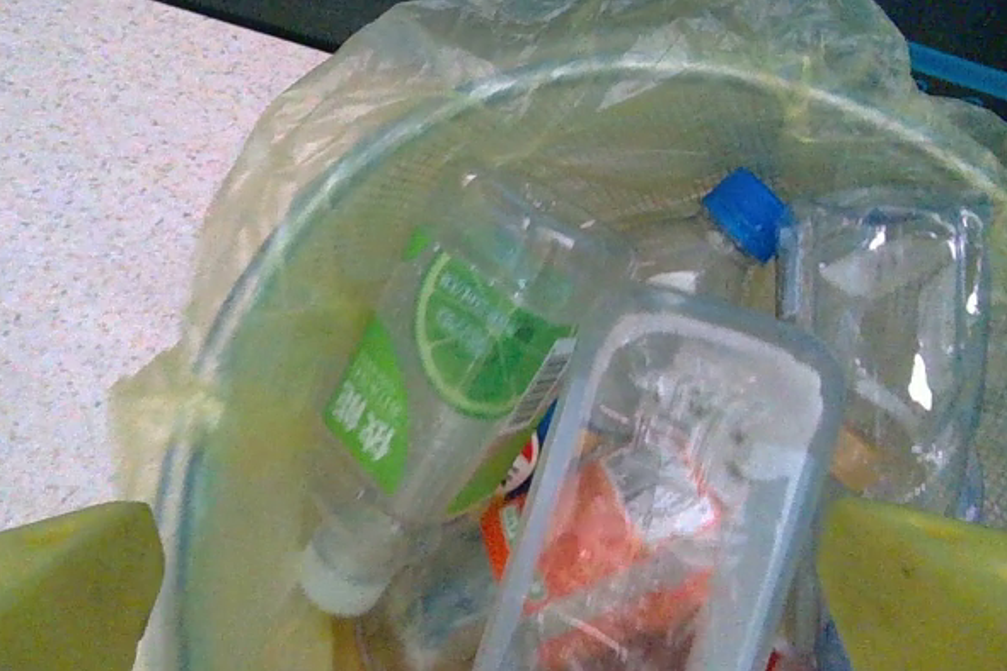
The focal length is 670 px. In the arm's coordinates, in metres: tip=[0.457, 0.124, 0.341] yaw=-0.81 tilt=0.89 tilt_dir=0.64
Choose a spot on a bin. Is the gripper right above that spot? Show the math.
Bin: pixel (271, 280)
Going straight down, the gripper lands at: (422, 564)
Gap right in the image ≈ -0.042 m
Gap up in the image ≈ 0.058 m
Image right, in the arm's axes = (cos(yaw), sin(yaw)) = (cos(-0.81), sin(-0.81)) = (0.689, -0.724)
Image up, in the arm's axes = (-sin(yaw), cos(yaw)) = (0.724, 0.689)
Move = gap right · image right + gap up · image up = -0.042 · (0.689, -0.724) + 0.058 · (0.724, 0.689) = (0.013, 0.070) m
New position = tip + move = (0.457, 0.124) + (0.013, 0.070) = (0.470, 0.194) m
Length of the move = √(0.013² + 0.070²) = 0.071 m
Lined up (within 0.02 m)? 0.071 ≥ 0.02, so no
